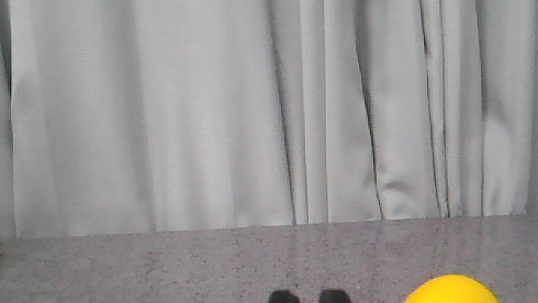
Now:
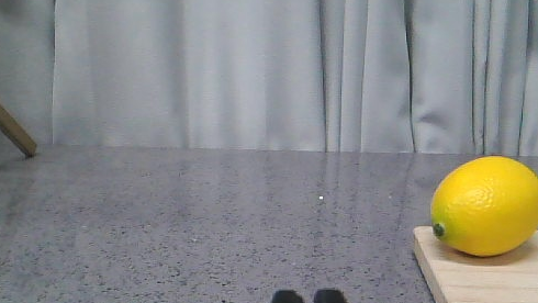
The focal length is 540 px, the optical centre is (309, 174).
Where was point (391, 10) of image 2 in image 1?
[348, 87]
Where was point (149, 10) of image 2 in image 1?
[108, 101]
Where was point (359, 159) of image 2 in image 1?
[327, 234]
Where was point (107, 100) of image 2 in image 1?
[69, 192]
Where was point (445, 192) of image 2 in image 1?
out of view
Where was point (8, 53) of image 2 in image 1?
out of view
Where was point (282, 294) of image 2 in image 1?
on the gripper
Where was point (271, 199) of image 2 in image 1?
[240, 299]
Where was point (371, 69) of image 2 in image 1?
[333, 144]
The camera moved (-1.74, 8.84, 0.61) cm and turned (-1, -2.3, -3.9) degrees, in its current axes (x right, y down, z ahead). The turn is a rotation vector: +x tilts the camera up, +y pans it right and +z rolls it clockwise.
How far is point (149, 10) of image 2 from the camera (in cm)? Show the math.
Match in image 1: (108, 101)
Lens distortion: small
Without the rotation = (108, 101) rotated by (1, 2.3, 3.9) degrees = (137, 80)
Disparity in y = 80 - 10 = 70 px
Pixels from centre = 80 - 174 = -94 px
Depth = (focal length × move down - pixels from centre × move ahead) / disparity = (540 × 8.84 - (-94) × 0.61) / 70 = (4773.6 - (-57.34)) / 70 = 4830.94 / 70 = 69.0 cm
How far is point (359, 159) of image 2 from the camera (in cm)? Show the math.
Match in image 1: (327, 234)
Lens distortion: small
Without the rotation = (327, 234) rotated by (1, 2.3, 3.9) degrees = (345, 226)
Disparity in y = 226 - 159 = 67 px
Pixels from centre = 226 - 174 = 52 px
Depth = (focal length × move down - pixels from centre × move ahead) / disparity = (540 × 8.84 - 52 × 0.61) / 67 = (4773.6 - 31.72) / 67 = 4741.88 / 67 = 70.8 cm
